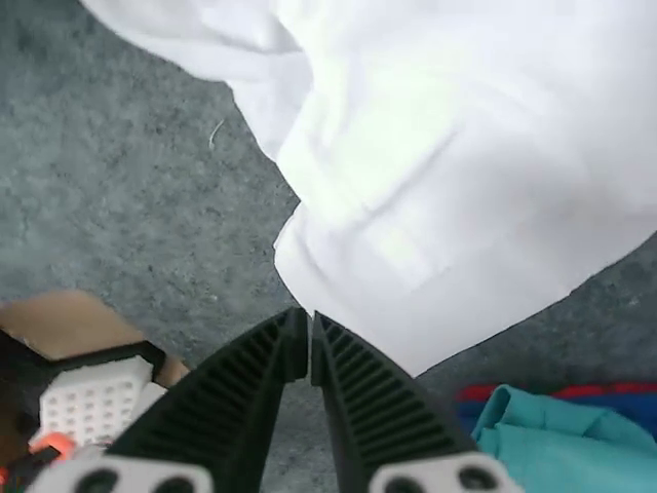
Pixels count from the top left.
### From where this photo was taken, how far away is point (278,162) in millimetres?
201

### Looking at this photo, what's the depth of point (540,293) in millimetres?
225

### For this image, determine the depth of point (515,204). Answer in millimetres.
206

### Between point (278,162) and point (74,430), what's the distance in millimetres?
183

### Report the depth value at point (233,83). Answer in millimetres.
187

